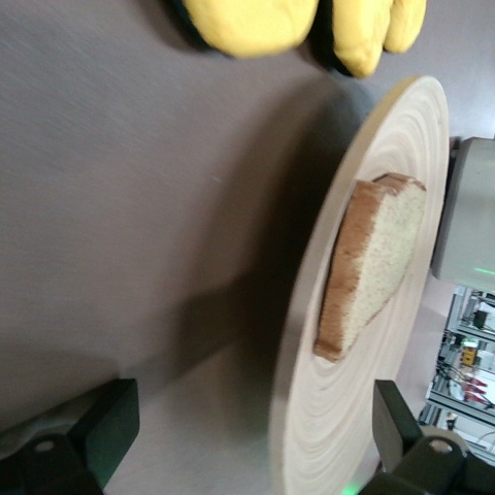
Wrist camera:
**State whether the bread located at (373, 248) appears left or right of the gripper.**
right

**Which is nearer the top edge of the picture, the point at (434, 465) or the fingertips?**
the fingertips

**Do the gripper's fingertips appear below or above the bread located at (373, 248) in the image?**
below

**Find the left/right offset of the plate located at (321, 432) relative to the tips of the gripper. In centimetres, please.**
right by 3.7

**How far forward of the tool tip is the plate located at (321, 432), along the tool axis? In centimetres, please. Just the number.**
8.5

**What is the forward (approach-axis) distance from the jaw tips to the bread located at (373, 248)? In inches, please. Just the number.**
0.9

